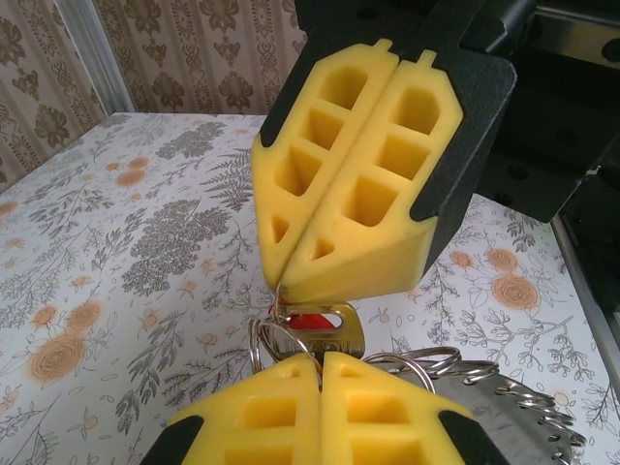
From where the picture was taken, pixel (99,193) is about 51 centimeters away.
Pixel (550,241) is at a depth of 38 centimeters.
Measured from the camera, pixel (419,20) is 10 centimeters away.
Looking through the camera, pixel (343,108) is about 9 centimeters away.
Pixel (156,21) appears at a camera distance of 65 centimeters.
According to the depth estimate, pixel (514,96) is 11 centimeters from the camera.
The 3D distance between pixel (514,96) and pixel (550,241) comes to 33 centimeters.
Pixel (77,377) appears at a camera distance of 30 centimeters.
